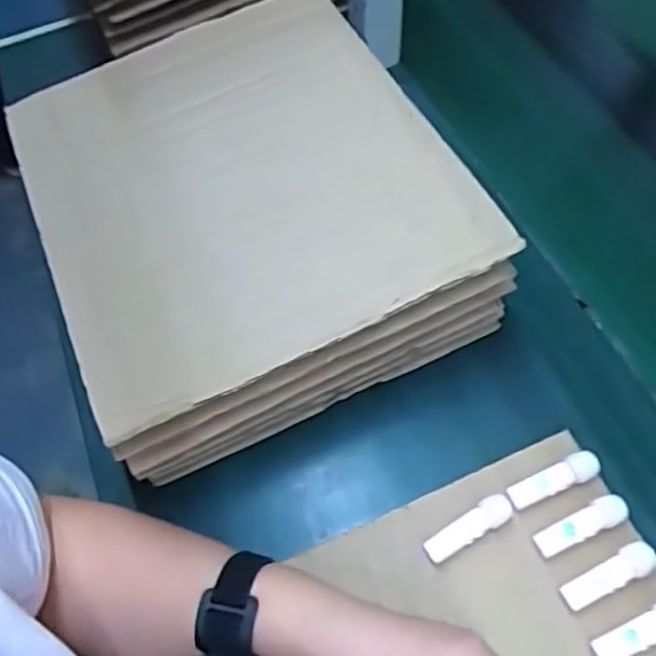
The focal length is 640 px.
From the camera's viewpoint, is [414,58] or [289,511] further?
[414,58]

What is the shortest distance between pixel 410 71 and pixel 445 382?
1.161ft

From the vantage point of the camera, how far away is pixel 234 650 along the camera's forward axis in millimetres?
370

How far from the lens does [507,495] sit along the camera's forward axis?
442mm

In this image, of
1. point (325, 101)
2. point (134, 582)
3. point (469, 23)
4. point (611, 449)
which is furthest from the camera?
point (469, 23)

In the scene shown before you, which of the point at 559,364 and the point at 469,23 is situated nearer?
the point at 559,364

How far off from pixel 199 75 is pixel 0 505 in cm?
38.7

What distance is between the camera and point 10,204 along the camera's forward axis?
162.9 cm

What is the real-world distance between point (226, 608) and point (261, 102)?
0.383 metres

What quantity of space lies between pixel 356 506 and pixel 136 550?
0.160m

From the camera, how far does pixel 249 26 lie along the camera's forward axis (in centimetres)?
57.7

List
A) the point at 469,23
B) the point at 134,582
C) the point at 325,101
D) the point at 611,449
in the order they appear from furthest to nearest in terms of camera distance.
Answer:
the point at 469,23
the point at 325,101
the point at 611,449
the point at 134,582

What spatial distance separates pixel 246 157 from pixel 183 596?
0.339 metres

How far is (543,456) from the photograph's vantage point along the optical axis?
45.7cm

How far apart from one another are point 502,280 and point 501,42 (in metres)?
0.324

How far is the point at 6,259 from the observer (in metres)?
1.577

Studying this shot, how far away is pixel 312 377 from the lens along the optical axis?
440 mm

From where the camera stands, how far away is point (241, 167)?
54.0 cm

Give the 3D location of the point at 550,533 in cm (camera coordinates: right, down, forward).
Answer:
(14.9, 13.7, 42.9)

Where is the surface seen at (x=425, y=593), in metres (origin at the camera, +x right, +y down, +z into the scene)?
(0.065, 0.176, 0.428)

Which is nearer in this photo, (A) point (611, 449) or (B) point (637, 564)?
(B) point (637, 564)

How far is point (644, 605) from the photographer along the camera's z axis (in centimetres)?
40.1

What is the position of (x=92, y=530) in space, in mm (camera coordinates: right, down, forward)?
(-144, 124, 395)
